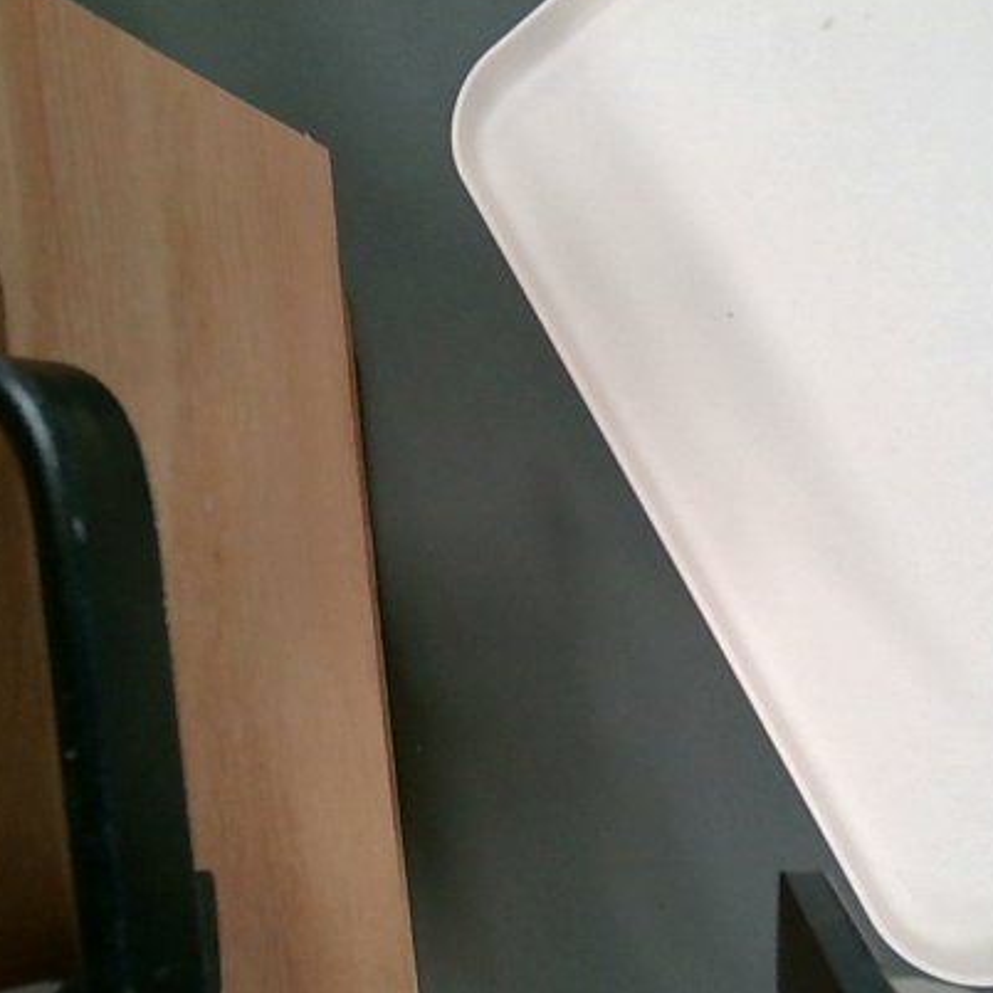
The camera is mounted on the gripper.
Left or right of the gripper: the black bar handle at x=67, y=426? left
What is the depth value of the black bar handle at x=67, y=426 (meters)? ~0.116m
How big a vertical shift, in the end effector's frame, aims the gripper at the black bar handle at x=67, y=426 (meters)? 0.074m up
